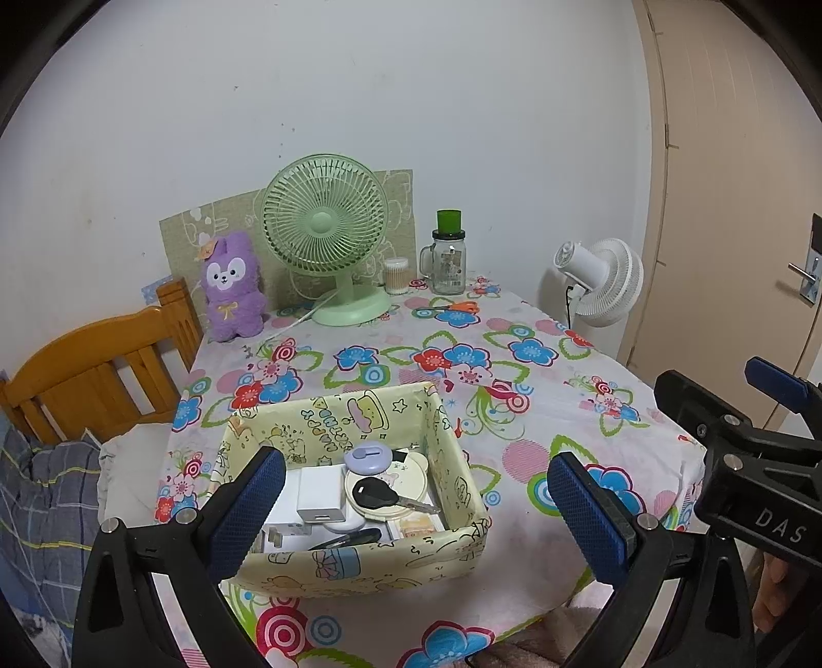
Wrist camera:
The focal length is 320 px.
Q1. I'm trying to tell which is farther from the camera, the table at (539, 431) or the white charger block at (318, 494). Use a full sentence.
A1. Of the table at (539, 431) and the white charger block at (318, 494), the one sitting further away is the table.

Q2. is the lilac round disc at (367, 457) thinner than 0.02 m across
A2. No.

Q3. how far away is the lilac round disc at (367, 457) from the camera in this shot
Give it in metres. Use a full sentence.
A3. The lilac round disc at (367, 457) sits 0.275 m from the camera.

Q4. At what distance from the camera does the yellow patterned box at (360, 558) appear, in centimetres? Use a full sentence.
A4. The yellow patterned box at (360, 558) lies at roughly 15.5 cm from the camera.

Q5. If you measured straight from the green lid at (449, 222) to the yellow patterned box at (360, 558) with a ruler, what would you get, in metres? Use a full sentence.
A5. The distance separating the green lid at (449, 222) and the yellow patterned box at (360, 558) is roughly 0.614 m.

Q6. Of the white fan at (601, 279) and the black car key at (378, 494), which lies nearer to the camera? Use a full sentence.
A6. When the white fan at (601, 279) and the black car key at (378, 494) are compared by distance to the camera, the closer is the black car key.

